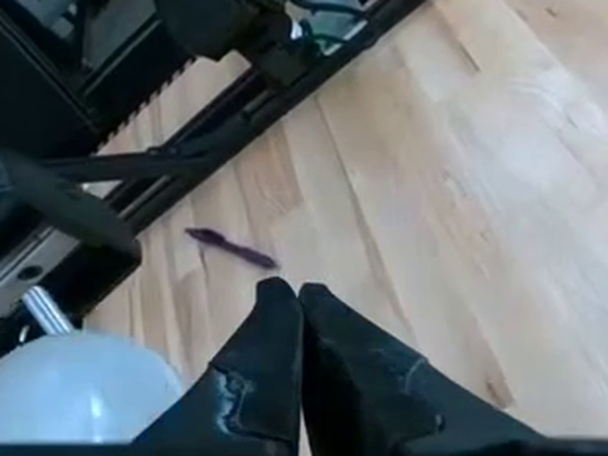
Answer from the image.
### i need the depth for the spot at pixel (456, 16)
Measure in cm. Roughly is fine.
53

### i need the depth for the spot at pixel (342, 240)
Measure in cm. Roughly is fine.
51

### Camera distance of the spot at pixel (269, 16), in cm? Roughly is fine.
54

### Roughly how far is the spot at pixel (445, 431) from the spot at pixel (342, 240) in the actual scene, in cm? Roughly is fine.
45

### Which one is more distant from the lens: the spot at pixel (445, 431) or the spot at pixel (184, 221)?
spot at pixel (184, 221)

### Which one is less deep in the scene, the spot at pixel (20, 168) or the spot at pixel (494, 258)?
spot at pixel (20, 168)

